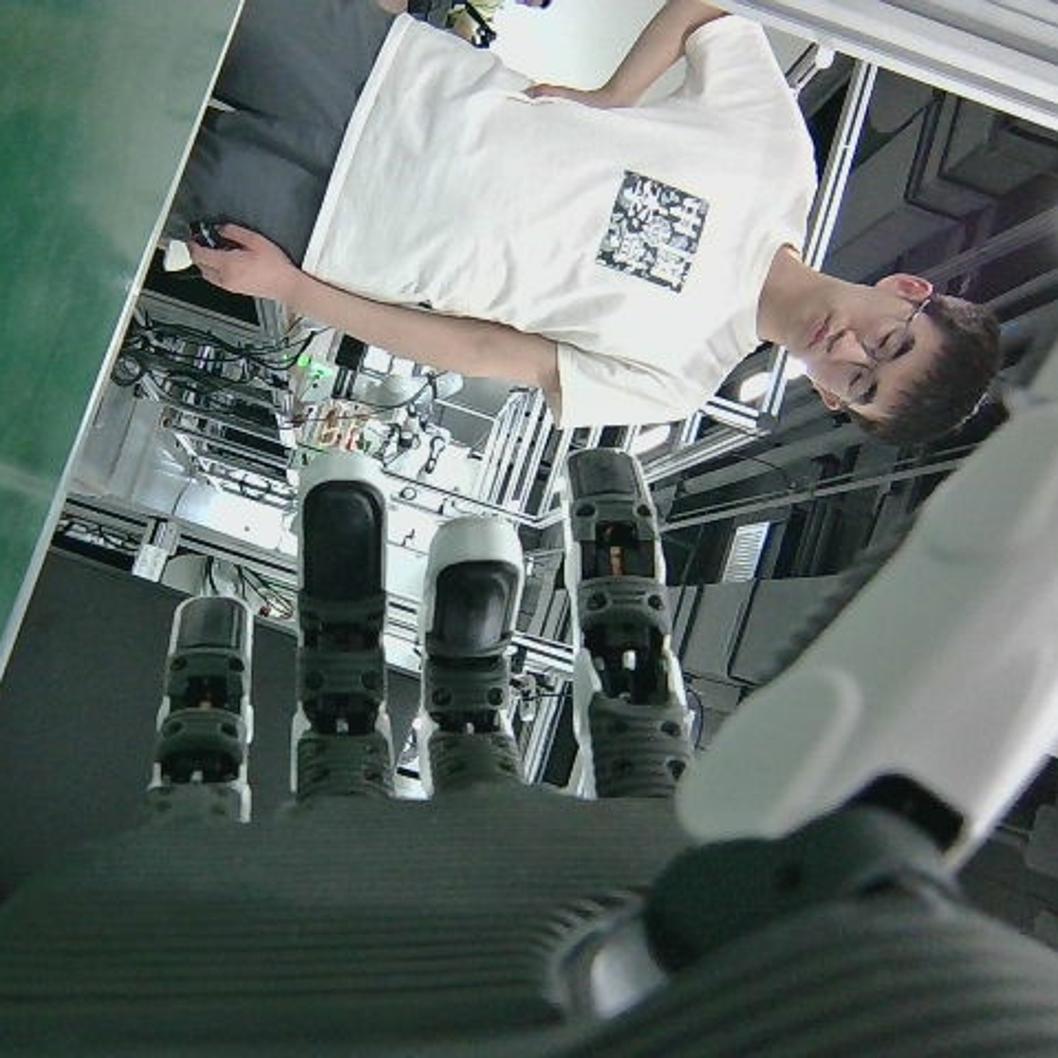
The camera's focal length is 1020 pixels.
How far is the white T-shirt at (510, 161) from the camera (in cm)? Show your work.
Physical span: about 60.1 cm
Endpoints: (362, 98), (766, 270)
Span in pixels = sqrt((766 - 362)^2 + (270 - 98)^2) = 439 px
Distance from the camera = focal length * physical span / span in pixels = 1020 * 60.1 / 439 = 139.6 cm
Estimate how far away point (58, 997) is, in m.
0.096
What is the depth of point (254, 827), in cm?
12.1
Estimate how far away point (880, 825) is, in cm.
8.9
